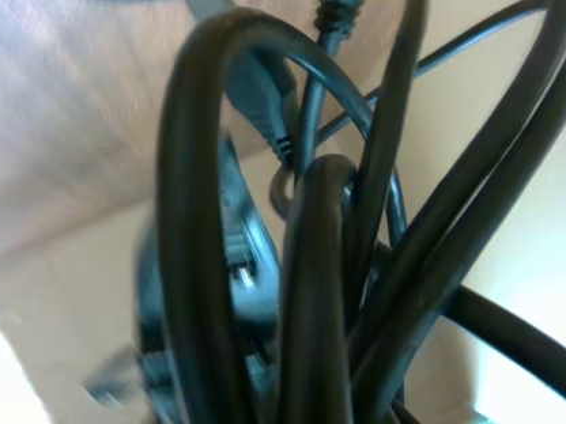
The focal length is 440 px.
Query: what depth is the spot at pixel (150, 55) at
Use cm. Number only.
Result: 37.6
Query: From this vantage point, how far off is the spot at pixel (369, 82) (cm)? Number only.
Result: 75.7
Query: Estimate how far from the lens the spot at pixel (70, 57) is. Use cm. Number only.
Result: 33.3
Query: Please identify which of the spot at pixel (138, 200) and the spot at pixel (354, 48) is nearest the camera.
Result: spot at pixel (354, 48)
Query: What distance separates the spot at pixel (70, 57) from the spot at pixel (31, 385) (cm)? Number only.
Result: 79.9
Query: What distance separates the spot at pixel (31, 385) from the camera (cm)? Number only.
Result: 90.4
